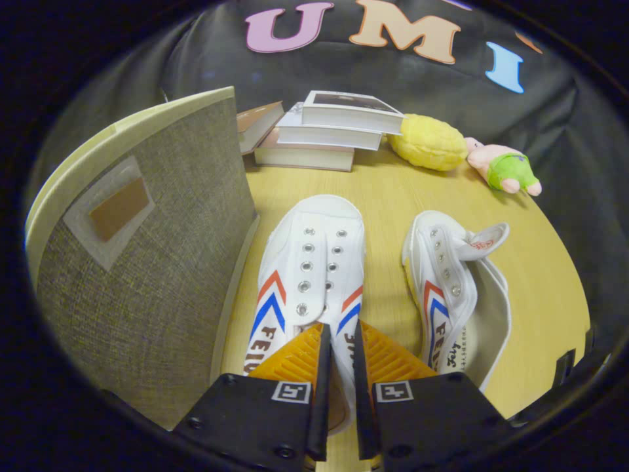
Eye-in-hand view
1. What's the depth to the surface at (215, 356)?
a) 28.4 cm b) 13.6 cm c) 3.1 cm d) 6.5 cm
b
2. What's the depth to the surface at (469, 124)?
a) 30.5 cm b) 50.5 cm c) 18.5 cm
b
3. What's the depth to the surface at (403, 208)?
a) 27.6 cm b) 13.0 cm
a
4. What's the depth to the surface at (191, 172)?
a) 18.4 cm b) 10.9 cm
b
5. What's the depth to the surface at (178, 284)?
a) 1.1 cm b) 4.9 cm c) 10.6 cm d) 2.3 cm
c
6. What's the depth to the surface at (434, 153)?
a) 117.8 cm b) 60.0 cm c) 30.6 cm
c
